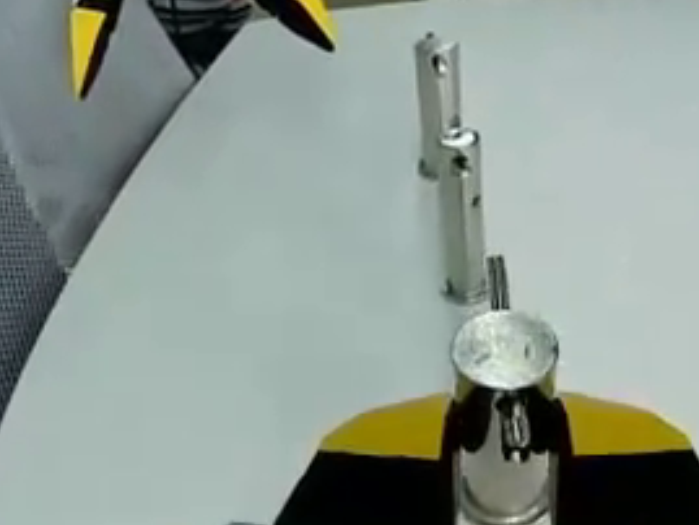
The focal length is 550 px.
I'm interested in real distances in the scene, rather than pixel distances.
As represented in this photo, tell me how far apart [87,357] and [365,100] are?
0.232 meters

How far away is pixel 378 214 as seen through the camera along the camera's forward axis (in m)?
0.244

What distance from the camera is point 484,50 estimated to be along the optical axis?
0.383m

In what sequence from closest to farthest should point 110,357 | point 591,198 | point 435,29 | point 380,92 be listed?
point 110,357, point 591,198, point 380,92, point 435,29

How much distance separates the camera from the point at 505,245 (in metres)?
0.214

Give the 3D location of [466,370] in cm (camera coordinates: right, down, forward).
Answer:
(2.0, 2.0, 9.8)

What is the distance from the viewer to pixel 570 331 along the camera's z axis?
6.86 inches

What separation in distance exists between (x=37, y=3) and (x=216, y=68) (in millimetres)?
172

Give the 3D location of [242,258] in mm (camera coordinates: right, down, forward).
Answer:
(-46, -1, 236)

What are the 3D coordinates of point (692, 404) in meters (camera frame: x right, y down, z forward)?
(0.099, 0.048, 0.140)

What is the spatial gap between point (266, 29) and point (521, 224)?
0.389 m

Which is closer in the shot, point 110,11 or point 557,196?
point 557,196

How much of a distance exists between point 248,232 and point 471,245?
0.370 feet

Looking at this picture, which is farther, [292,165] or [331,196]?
[292,165]

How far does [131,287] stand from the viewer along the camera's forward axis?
0.231m

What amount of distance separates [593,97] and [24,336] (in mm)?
348

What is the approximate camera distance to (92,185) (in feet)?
1.035

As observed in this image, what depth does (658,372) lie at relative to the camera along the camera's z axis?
0.152m

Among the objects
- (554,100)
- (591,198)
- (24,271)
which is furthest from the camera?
(554,100)

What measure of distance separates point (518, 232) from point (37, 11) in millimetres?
330

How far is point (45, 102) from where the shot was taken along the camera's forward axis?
0.298 meters

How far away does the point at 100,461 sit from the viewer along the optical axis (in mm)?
164

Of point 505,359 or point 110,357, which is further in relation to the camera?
point 110,357
